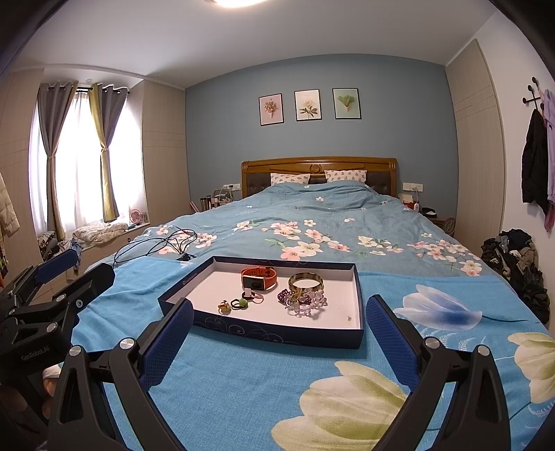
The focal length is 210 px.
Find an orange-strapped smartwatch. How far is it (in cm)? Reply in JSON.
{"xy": [261, 278], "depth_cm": 36.2}
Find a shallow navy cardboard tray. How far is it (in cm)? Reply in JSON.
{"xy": [347, 339], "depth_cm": 22.0}
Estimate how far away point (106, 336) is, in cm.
22.3
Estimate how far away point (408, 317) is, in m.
0.254
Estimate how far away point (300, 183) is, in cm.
218.1
